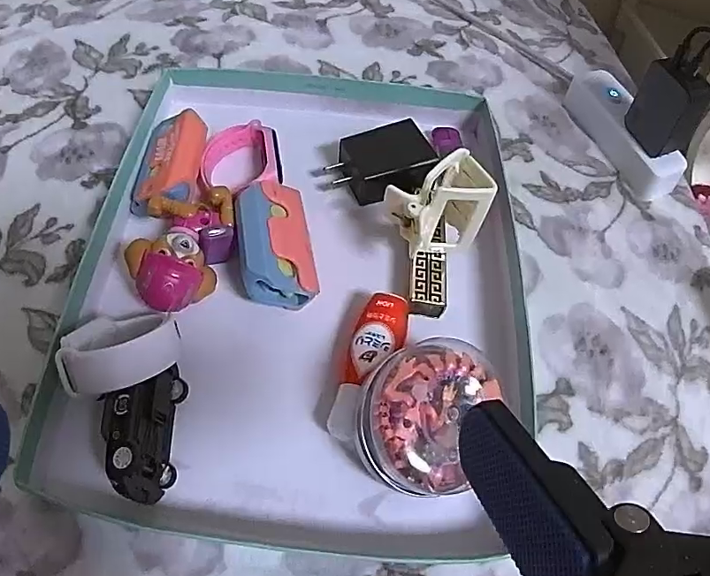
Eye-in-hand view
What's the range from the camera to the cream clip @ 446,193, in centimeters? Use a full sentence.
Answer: The cream clip @ 446,193 is at a depth of 25.8 cm.
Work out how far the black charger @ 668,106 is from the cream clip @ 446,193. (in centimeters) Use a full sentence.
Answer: The straight-line distance between the black charger @ 668,106 and the cream clip @ 446,193 is 20.7 cm.
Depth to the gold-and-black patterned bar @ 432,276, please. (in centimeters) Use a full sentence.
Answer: The gold-and-black patterned bar @ 432,276 appears at a camera distance of 29.0 cm.
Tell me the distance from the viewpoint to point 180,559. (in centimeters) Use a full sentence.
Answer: The distance from the camera to point 180,559 is 21.4 cm.
